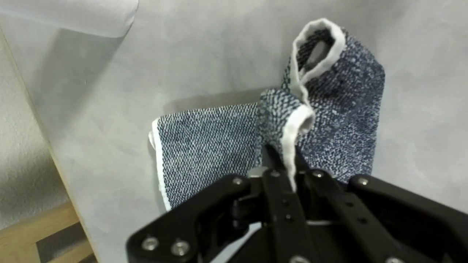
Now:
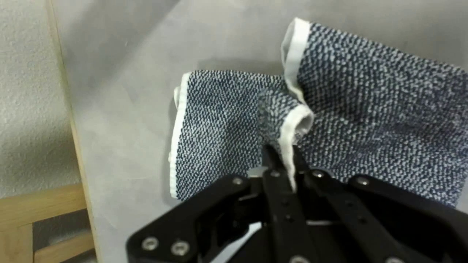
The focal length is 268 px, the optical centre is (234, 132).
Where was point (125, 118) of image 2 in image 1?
[97, 144]
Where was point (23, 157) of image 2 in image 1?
[14, 189]
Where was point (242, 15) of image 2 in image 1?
[175, 48]
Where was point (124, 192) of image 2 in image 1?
[108, 203]
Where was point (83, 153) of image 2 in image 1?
[67, 178]
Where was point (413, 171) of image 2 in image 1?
hidden
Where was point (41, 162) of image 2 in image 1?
[31, 190]
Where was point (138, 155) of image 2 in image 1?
[114, 171]
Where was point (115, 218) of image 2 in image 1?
[105, 226]
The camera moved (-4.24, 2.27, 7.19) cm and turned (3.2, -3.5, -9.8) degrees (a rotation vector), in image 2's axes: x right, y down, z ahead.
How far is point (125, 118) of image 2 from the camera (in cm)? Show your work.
In image 1: (97, 144)
Lens distortion: small
Corrected for the turn = (97, 144) rotated by (-3.2, 3.5, 9.8) degrees = (115, 137)
Shift in y = 137 − 118 = 19 px
Pixels from centre = 137 − 132 = 5 px
Depth = (focal length × move down − pixels from centre × move ahead) / shift = (268 × 2.27 − 5 × 7.19) / 19 = (608.36 − 35.95) / 19 = 572.41 / 19 = 30.1 cm
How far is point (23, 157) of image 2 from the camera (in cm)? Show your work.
In image 1: (14, 189)
Lens distortion: small
Corrected for the turn = (14, 189) rotated by (-3.2, 3.5, 9.8) degrees = (31, 166)
Shift in y = 166 − 157 = 9 px, too small to triangulate
Depth ≈ 40.2 cm
